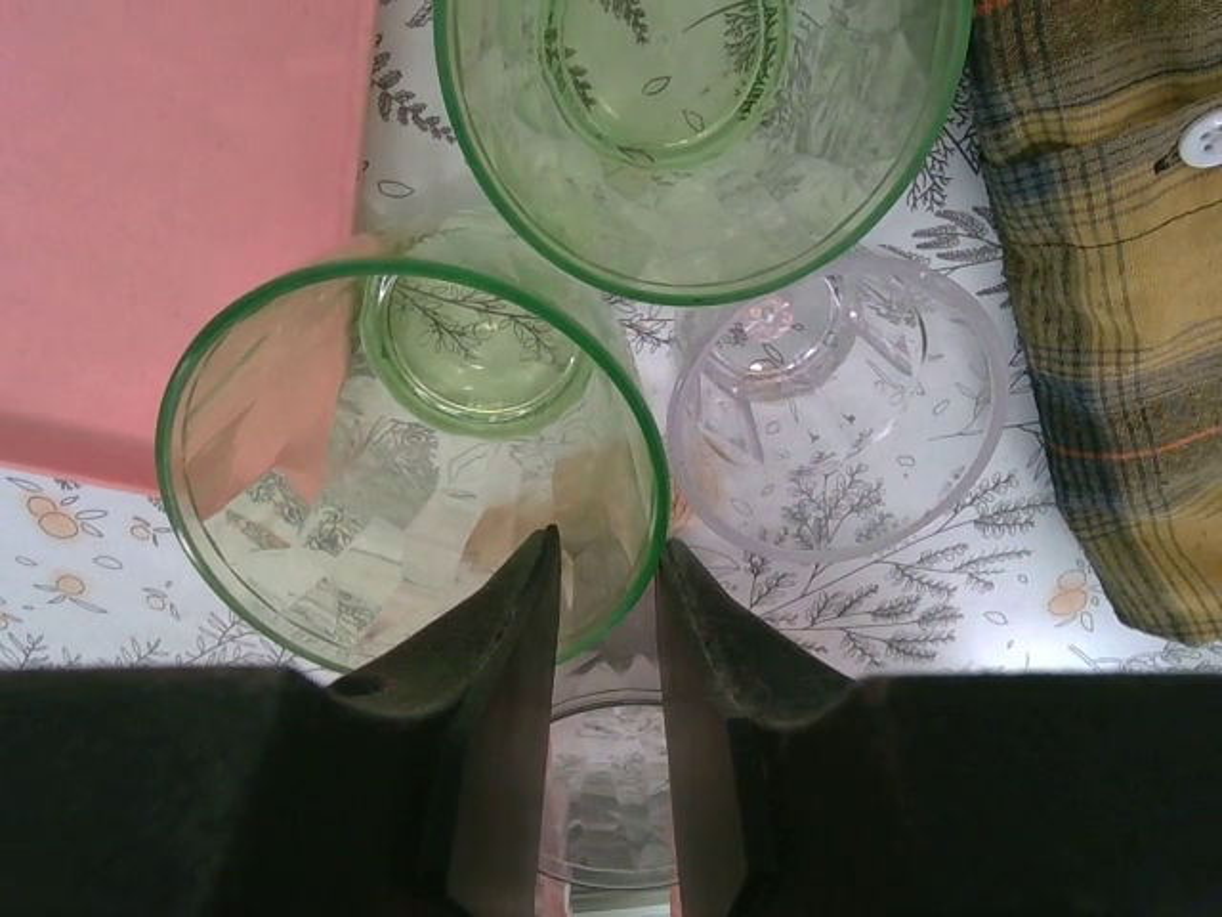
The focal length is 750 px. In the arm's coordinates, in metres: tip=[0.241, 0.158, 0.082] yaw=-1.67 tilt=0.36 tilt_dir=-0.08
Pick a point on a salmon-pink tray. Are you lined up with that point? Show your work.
Salmon-pink tray: at (180, 138)
Where the gripper would land: (606, 551)
Error right in the image: about -0.101 m
Error up in the image: about 0.069 m
Image right, in the arm's axes = (cos(yaw), sin(yaw)) = (cos(-1.67), sin(-1.67)) = (-0.099, -0.995)
Image up, in the arm's axes = (-sin(yaw), cos(yaw)) = (0.995, -0.099)
Move = error right * image right + error up * image up = -0.101 * (-0.099, -0.995) + 0.069 * (0.995, -0.099) = (0.079, 0.094) m
Target = tip + move = (0.241, 0.158) + (0.079, 0.094) = (0.320, 0.252) m
Length of the move = sqrt(0.079^2 + 0.094^2) = 0.123 m
Lined up (within 0.02 m)? 0.123 >= 0.02, so no
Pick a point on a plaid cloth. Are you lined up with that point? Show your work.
Plaid cloth: at (1089, 86)
Where the gripper would land: (606, 551)
Error right in the image: about 0.095 m
Error up in the image: about 0.082 m
Image right, in the arm's axes = (cos(yaw), sin(yaw)) = (cos(-1.67), sin(-1.67)) = (-0.099, -0.995)
Image up, in the arm's axes = (-sin(yaw), cos(yaw)) = (0.995, -0.099)
Move = error right * image right + error up * image up = 0.095 * (-0.099, -0.995) + 0.082 * (0.995, -0.099) = (0.072, -0.103) m
Target = tip + move = (0.241, 0.158) + (0.072, -0.103) = (0.313, 0.055) m
Length of the move = sqrt(0.072^2 + (-0.103)^2) = 0.126 m
Lined up (within 0.02 m)? 0.126 >= 0.02, so no
